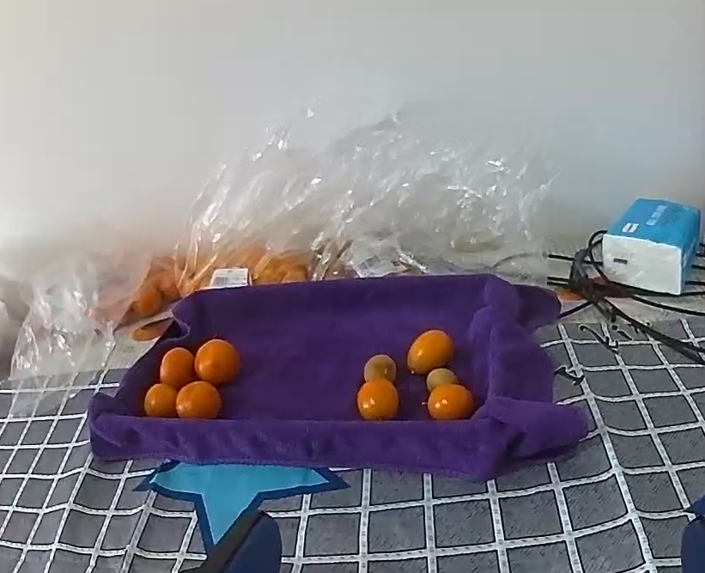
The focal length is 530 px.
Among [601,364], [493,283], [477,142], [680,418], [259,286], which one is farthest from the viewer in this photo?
[477,142]

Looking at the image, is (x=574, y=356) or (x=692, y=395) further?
(x=574, y=356)

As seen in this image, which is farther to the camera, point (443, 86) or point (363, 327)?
point (443, 86)

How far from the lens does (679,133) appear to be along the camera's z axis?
57.1cm

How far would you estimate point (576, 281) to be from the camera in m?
0.53

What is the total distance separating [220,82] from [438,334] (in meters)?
0.43

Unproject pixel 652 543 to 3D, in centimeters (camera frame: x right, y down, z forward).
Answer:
(16.7, 14.6, 24.1)

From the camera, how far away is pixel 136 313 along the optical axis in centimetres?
63.8

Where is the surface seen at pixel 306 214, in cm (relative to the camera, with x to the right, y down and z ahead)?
(-5.6, -8.7, 63.5)

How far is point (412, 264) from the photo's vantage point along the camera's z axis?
554 millimetres

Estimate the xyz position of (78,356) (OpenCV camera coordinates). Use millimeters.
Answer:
(-317, 64, 544)

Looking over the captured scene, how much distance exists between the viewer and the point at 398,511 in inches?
12.54

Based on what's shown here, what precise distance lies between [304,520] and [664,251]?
1.386ft

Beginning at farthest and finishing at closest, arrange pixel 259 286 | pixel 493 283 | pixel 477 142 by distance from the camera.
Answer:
pixel 477 142
pixel 259 286
pixel 493 283

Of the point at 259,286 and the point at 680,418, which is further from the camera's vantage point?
the point at 259,286

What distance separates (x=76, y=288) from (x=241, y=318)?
0.23m

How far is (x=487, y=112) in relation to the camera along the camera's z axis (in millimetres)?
602

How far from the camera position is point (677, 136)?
573mm

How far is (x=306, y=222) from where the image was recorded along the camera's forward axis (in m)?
0.64

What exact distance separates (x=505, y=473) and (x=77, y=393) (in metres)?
0.44

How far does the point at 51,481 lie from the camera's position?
40.6 cm

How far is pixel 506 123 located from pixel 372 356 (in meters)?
0.34

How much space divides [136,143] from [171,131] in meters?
0.06
